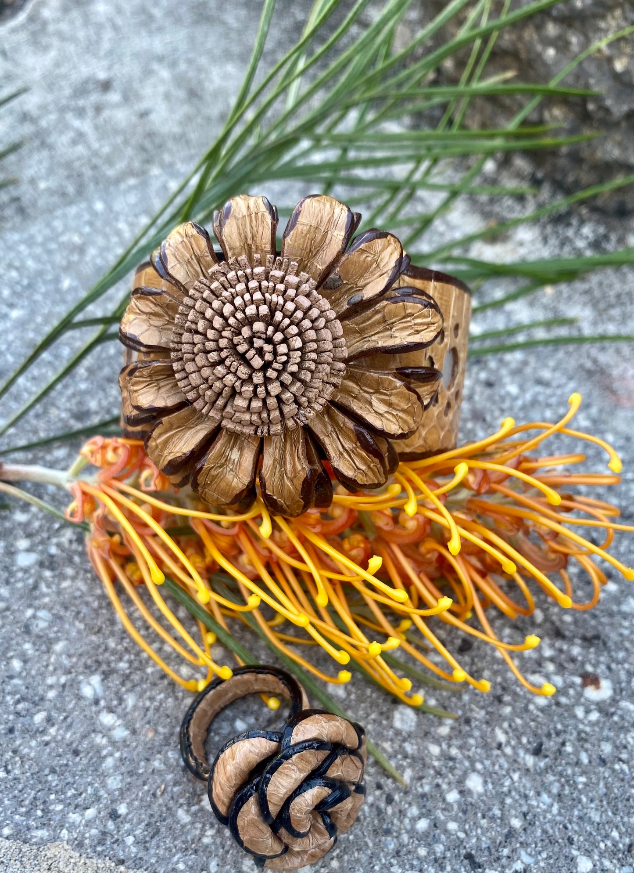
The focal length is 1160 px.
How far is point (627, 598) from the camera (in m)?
0.31
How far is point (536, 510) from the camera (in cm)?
27.2
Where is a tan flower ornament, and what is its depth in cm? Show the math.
Location: (277, 355)
Edge pixels: (145, 436), (407, 265)
Span in the image = √((407 − 145)² + (436 − 265)²) = 313 px
Real span ≈ 6.5 cm
Depth = focal length × real span / span in the image = 1160 × 6.5 / 313 = 24.1 cm
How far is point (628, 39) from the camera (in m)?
0.33
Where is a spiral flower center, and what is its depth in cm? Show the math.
Location: (258, 346)
Edge pixels: (221, 262), (291, 428)
Span in the image = √((291 − 221)² + (428 − 262)²) = 180 px
Real span ≈ 3.7 cm
Depth = focal length × real span / span in the image = 1160 × 3.7 / 180 = 23.8 cm
